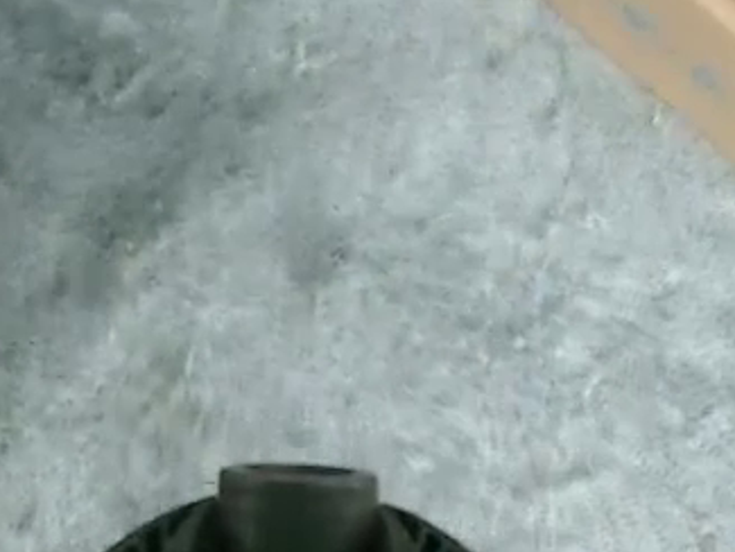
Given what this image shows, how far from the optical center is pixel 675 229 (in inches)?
11.08

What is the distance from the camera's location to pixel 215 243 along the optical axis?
269 mm

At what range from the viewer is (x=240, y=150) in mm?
274

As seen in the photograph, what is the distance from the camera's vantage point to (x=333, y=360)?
0.876 ft

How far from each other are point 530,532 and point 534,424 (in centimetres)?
2.9

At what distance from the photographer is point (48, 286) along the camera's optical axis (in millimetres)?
265

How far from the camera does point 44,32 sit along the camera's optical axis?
275 millimetres

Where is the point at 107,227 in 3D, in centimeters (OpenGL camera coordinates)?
(-6.8, 1.3, -26.8)

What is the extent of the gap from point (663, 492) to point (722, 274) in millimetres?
61

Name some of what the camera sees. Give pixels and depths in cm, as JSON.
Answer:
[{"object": "cardboard box", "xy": [618, 12], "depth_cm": 26.8}]

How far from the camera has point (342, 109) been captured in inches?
10.96

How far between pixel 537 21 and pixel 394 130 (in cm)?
5.1

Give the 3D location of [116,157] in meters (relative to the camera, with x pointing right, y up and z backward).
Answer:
(-0.066, 0.031, -0.271)

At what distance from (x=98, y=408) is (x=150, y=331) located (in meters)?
0.024

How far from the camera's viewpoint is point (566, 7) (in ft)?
0.932
